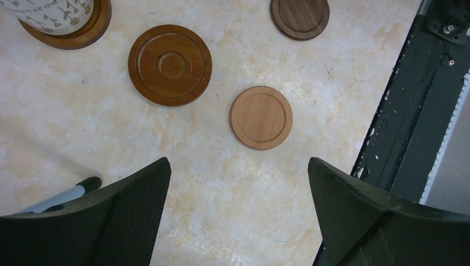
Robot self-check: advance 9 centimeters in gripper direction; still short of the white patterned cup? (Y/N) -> Y
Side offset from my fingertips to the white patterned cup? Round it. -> Left by 20 centimeters
